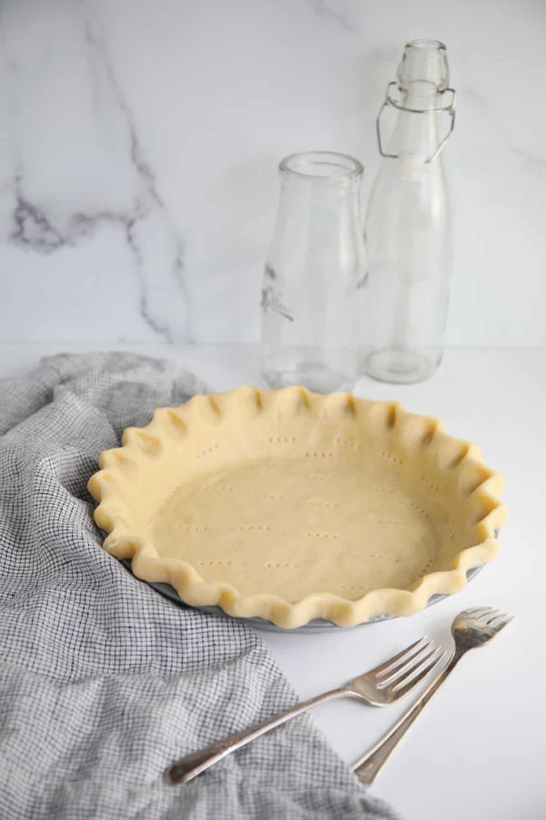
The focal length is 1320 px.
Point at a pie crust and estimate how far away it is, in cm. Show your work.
Location: (298, 505)
Opposite edges: (92, 492), (504, 518)
Size in the image = sqrt((504 - 92)^2 + (518 - 492)^2) = 413 px
True size ≈ 26.2 cm
Distance = focal length * true size / size in the image = 1320 * 26.2 / 413 = 83.7 cm
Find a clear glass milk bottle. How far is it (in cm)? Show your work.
Location: (412, 222)
Opposite edges: (399, 380), (424, 40)
Size in the image = sqrt((424 - 399)^2 + (380 - 40)^2) = 341 px
True size ≈ 25.2 cm
Distance = focal length * true size / size in the image = 1320 * 25.2 / 341 = 97.5 cm
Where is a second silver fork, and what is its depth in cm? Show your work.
Location: (358, 689)
Opposite edges: (164, 775), (444, 654)
Size in the image = sqrt((444 - 164)^2 + (775 - 654)^2) = 305 px
True size ≈ 16.6 cm
Distance = focal length * true size / size in the image = 1320 * 16.6 / 305 = 71.8 cm
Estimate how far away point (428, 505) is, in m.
0.855
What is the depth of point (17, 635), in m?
0.723
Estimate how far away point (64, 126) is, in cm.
99.3
